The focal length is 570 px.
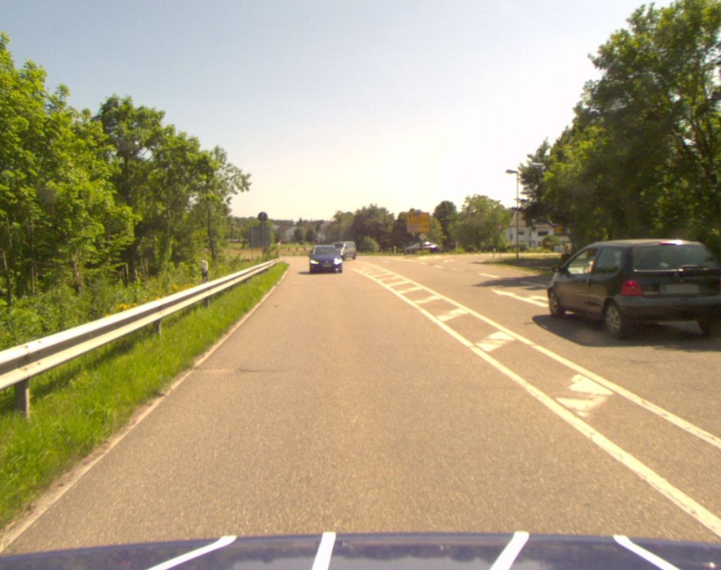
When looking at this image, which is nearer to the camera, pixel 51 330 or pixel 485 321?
pixel 485 321

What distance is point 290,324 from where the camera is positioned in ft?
38.5

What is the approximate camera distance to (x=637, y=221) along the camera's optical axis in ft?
94.3

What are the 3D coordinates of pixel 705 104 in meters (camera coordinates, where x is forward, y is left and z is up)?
(18.81, -11.14, 5.88)

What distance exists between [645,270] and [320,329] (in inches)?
214

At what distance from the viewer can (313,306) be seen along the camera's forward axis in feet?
49.3

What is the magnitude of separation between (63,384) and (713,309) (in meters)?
7.56

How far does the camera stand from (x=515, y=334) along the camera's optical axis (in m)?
9.69

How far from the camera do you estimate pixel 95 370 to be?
7054 millimetres

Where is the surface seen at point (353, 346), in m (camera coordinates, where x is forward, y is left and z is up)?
(8.94, 0.14, -0.94)

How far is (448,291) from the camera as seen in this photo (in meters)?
17.5

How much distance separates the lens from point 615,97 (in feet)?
70.6

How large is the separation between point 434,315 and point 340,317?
2079 millimetres

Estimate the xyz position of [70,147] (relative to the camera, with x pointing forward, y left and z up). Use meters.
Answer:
(17.69, 9.41, 4.43)

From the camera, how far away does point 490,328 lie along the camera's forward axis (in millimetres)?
10408

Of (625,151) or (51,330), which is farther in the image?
(625,151)

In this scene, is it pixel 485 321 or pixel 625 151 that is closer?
pixel 485 321

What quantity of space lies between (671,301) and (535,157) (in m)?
41.7

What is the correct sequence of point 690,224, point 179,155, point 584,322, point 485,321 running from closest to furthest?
1. point 584,322
2. point 485,321
3. point 690,224
4. point 179,155

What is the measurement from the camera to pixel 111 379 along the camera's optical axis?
19.5 feet

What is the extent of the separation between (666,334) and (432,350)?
2.99m

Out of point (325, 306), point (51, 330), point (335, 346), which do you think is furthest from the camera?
point (325, 306)

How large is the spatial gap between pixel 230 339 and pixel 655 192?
2568 centimetres
